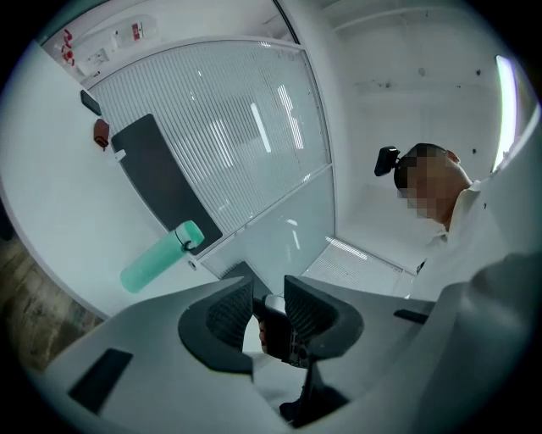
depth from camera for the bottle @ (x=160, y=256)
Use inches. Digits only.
8.2
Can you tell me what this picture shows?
A fisheye view past dark gripper jaws shows a white surface with a teal bottle and a dark panel, a ribbed translucent partition, and a person in a white top with a blurred face.
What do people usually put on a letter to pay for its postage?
A stamp
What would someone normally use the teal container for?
Carrying a drink
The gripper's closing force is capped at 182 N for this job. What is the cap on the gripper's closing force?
182 N
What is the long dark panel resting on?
It is resting on the white surface.
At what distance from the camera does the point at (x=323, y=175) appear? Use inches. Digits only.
52.6
